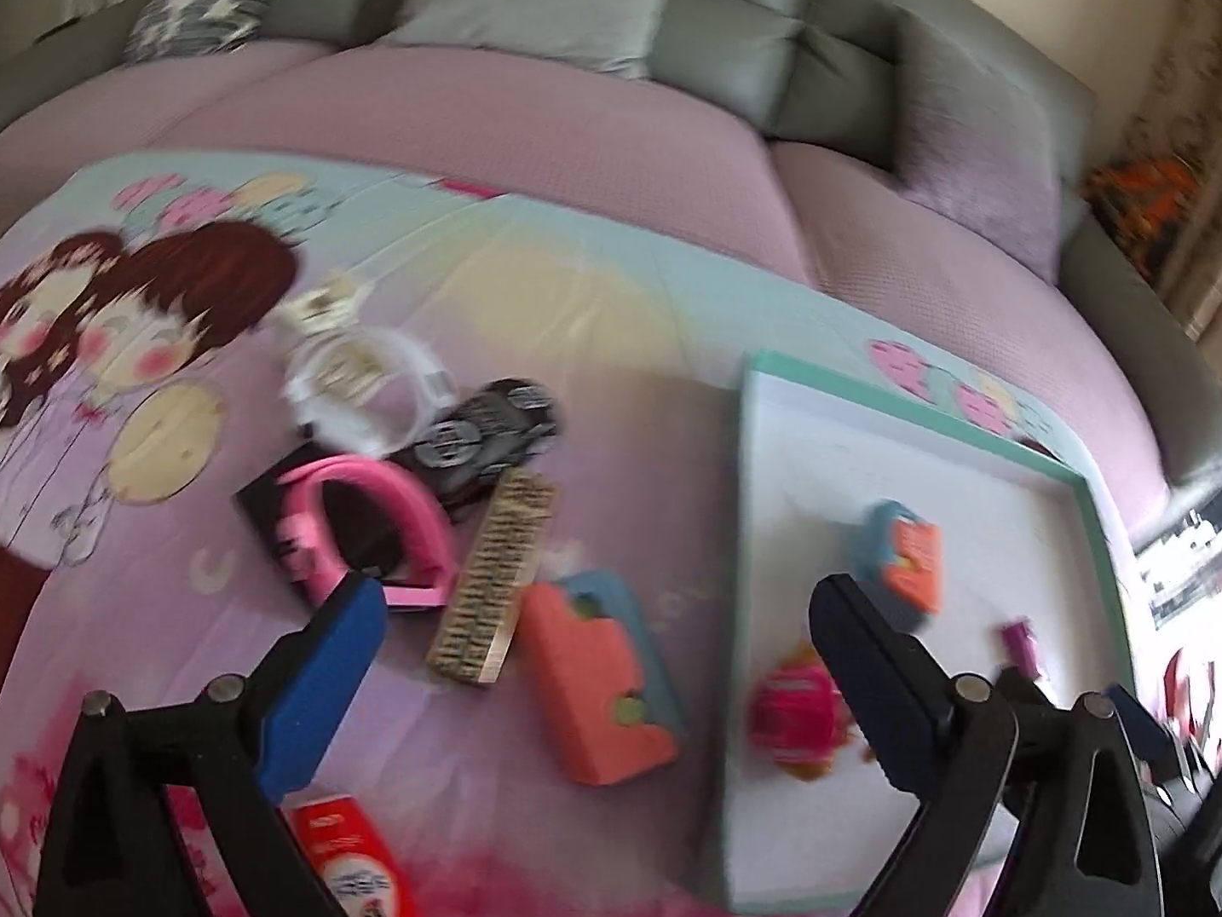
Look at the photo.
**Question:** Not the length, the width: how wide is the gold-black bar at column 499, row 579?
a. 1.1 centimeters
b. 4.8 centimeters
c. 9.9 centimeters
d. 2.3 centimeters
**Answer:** d

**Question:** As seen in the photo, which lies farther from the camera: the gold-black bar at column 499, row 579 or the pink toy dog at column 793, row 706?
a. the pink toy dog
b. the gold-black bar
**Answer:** b

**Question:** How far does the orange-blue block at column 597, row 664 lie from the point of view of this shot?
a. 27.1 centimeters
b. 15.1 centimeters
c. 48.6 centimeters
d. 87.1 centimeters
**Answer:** b

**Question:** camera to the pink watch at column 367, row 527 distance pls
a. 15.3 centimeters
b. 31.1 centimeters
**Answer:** a

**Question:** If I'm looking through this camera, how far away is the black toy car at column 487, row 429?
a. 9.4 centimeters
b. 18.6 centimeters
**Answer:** b

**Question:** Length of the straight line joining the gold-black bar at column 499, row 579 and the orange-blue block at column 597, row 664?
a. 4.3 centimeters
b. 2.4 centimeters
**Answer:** a

